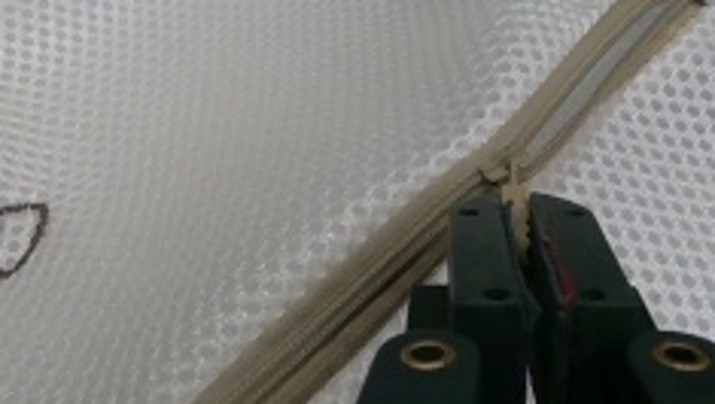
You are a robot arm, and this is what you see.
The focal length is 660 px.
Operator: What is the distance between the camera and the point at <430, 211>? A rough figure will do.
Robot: about 12 centimeters
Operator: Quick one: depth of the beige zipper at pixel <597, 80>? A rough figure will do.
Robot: about 14 centimeters
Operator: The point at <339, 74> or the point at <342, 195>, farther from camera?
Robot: the point at <339, 74>
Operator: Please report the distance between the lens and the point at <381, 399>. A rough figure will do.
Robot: about 7 centimeters
